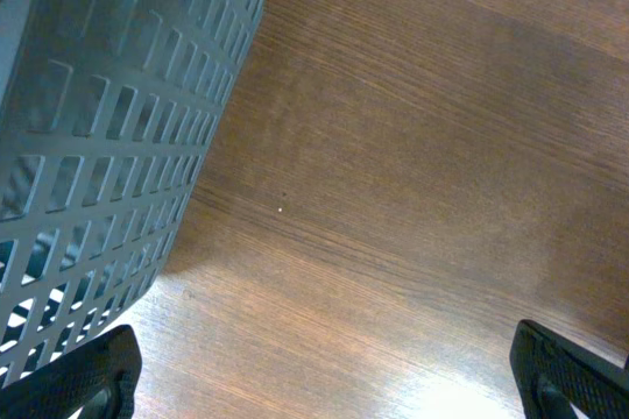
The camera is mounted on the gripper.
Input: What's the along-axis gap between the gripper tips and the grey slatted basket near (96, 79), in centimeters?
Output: 9.2 cm
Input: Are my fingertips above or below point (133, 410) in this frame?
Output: above
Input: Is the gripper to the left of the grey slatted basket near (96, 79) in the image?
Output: no
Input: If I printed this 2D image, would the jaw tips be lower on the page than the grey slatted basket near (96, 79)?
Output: yes
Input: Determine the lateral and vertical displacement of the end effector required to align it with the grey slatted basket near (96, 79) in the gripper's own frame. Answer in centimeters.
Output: left by 9.5 cm / up by 5.3 cm
